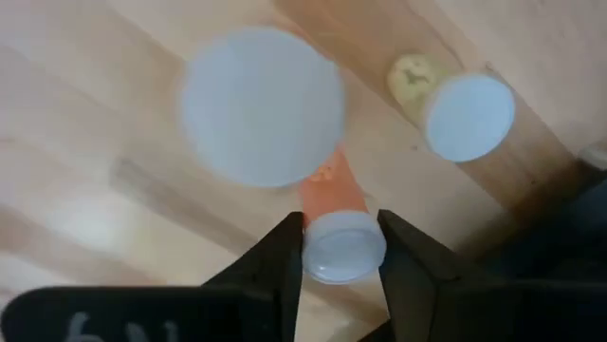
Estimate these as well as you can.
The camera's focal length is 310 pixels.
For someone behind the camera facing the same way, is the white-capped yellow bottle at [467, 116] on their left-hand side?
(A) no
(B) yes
A
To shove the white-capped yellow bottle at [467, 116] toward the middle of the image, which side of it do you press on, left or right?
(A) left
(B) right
B
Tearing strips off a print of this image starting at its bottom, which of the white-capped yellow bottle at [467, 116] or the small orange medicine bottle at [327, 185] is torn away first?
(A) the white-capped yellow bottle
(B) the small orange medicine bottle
B
